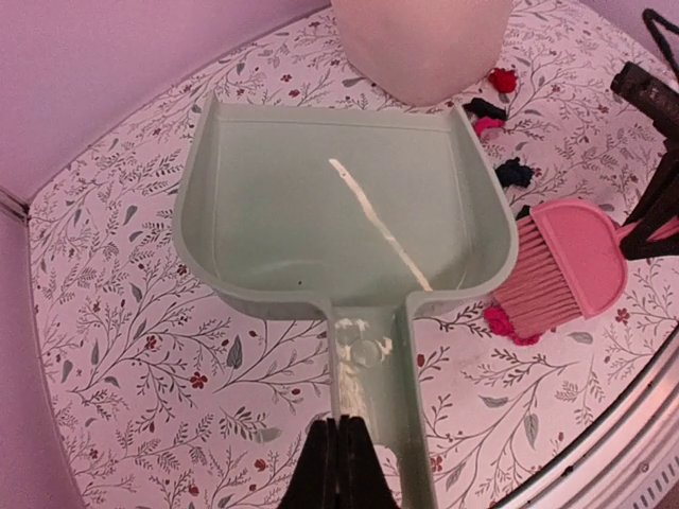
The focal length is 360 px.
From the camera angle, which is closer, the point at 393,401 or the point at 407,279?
the point at 393,401

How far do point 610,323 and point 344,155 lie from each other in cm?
31.4

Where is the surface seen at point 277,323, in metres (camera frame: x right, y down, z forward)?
(-0.057, 0.072, 0.343)

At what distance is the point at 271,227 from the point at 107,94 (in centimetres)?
54.7

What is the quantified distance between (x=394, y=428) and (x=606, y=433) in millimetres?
300

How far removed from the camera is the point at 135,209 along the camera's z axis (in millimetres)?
434

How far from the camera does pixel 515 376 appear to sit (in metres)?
0.286

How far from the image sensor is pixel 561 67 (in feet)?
1.377

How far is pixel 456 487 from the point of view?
0.842 feet

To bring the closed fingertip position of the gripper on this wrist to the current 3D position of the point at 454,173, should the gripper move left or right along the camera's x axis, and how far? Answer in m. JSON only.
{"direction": "right", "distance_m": 0.061}

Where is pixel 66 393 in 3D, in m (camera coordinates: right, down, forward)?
(-0.342, 0.183, 0.346)

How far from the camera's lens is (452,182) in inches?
6.89

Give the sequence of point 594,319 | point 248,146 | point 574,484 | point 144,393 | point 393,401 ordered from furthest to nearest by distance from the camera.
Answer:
point 144,393, point 594,319, point 574,484, point 248,146, point 393,401

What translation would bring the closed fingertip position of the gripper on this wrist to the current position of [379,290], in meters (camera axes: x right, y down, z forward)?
(0.017, -0.035, 0.055)

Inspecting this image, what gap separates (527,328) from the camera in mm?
279

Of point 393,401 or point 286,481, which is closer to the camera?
point 393,401

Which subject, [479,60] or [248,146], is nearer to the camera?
[248,146]

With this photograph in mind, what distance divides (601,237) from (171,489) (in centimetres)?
44.9

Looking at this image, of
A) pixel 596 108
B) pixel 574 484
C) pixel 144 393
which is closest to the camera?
pixel 574 484

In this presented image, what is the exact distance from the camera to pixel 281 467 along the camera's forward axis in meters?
0.287

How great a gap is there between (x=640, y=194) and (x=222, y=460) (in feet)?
1.797

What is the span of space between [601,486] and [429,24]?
471 millimetres

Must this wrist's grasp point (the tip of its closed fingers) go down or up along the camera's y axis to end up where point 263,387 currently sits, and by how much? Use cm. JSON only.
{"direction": "down", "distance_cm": 7.8}

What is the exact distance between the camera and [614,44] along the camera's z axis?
16.93 inches

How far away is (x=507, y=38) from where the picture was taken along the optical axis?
0.456 metres

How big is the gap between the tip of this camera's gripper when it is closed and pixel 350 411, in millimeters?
11

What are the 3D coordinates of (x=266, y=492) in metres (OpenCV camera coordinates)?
(-0.064, 0.224, 0.279)
